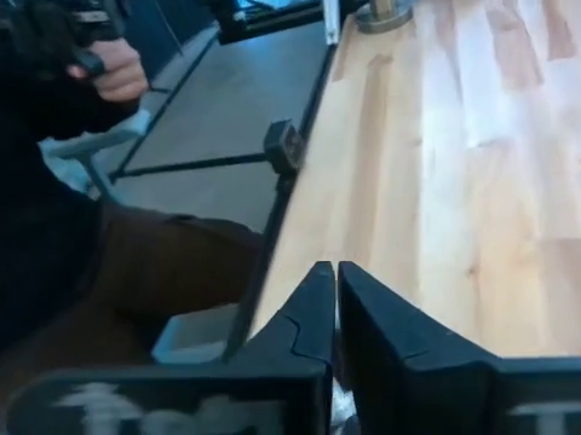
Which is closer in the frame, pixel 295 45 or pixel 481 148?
pixel 481 148

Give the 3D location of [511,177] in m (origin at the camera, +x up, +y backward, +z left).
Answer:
(0.038, -0.360, -0.207)

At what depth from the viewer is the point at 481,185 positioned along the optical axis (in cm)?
36.7

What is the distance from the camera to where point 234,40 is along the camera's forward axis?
831 millimetres

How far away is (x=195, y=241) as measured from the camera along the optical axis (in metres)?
0.673

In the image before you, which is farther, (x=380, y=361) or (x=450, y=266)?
(x=450, y=266)

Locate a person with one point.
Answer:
[28, 230]

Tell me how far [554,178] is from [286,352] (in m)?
0.374

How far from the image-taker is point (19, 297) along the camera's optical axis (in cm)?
51.5

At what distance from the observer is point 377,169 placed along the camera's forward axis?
42.9 cm

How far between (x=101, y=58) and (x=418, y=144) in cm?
37.7

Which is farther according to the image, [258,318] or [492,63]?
[492,63]

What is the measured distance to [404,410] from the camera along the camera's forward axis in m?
0.058

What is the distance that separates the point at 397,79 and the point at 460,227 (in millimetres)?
274

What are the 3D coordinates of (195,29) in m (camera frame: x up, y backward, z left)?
(1.626, -3.411, 0.818)

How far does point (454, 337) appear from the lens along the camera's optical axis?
0.212ft

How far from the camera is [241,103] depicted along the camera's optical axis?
7.954 ft

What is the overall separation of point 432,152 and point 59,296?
1.739ft
